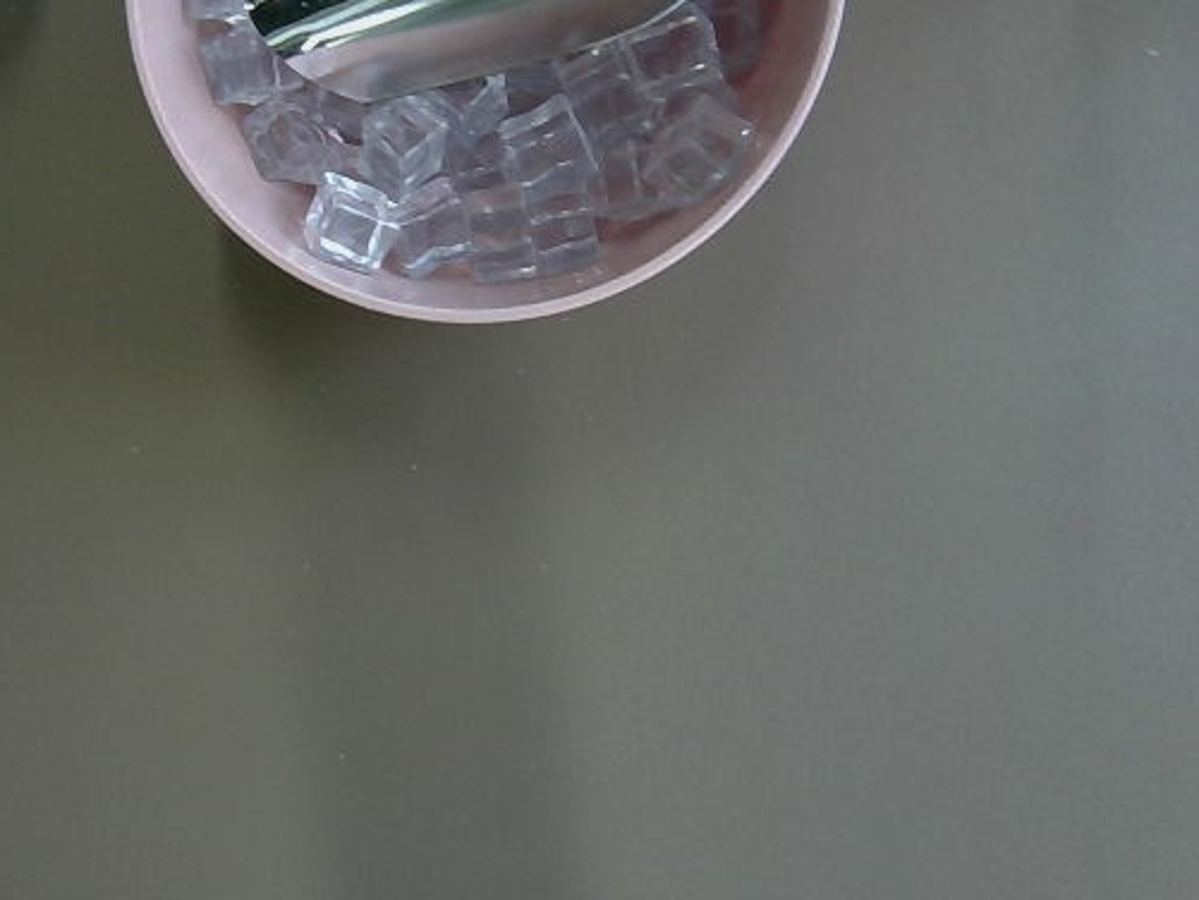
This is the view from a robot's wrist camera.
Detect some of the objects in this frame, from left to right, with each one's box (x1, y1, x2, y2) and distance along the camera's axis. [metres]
- clear ice cube: [199, 26, 302, 105]; 0.338 m
- clear ice cube: [242, 98, 357, 184]; 0.346 m
- clear ice cube: [304, 172, 397, 273]; 0.344 m
- clear ice cube: [359, 93, 450, 199]; 0.345 m
- clear ice cube: [390, 177, 471, 278]; 0.349 m
- clear ice cube: [498, 93, 598, 203]; 0.343 m
- clear ice cube: [529, 213, 601, 275]; 0.342 m
- clear ice cube: [555, 43, 656, 148]; 0.339 m
- clear ice cube: [617, 7, 723, 101]; 0.333 m
- clear ice cube: [641, 96, 754, 206]; 0.324 m

